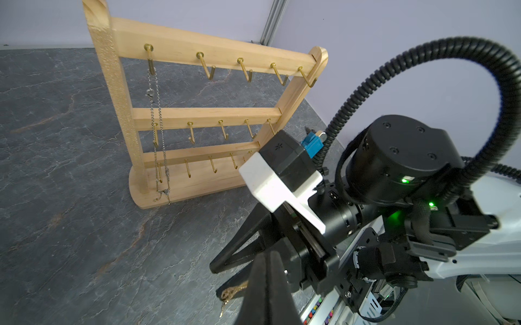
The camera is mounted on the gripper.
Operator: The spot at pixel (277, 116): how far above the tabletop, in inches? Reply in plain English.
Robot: Its height is 7.1 inches.
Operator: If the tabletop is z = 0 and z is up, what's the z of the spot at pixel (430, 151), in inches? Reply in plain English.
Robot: It's 12.4 inches up.
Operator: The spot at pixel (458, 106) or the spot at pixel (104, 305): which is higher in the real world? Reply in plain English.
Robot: It's the spot at pixel (458, 106).
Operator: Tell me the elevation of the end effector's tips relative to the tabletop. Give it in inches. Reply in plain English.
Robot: I'd estimate 10.6 inches.
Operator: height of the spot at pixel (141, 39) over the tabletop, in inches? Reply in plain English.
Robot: It's 10.5 inches up.
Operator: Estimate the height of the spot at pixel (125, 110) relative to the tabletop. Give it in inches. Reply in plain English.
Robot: It's 8.0 inches up.
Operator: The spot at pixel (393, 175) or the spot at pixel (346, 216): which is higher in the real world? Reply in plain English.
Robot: The spot at pixel (393, 175) is higher.
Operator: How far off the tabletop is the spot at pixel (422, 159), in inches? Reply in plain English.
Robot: It's 12.3 inches up.
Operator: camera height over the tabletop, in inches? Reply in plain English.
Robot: The camera is at 14.5 inches.
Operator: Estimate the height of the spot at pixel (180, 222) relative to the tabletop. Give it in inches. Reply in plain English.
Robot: It's 0.0 inches up.
